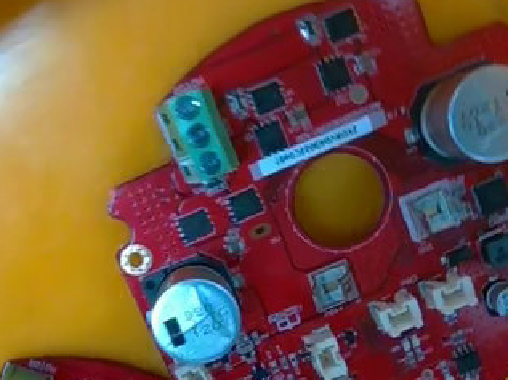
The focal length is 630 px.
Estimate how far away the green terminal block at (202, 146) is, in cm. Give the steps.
Real size: about 1.6 cm
Edges: (180, 95), (217, 180)
Apparent size = sqrt((217 - 180)^2 + (180 - 95)^2) = 93 px
Depth = focal length * real size / apparent size = 630 * 1.6 / 93 = 10.8 cm
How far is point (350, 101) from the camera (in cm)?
12.2
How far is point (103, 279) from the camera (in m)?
0.135
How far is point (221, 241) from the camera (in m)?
0.128
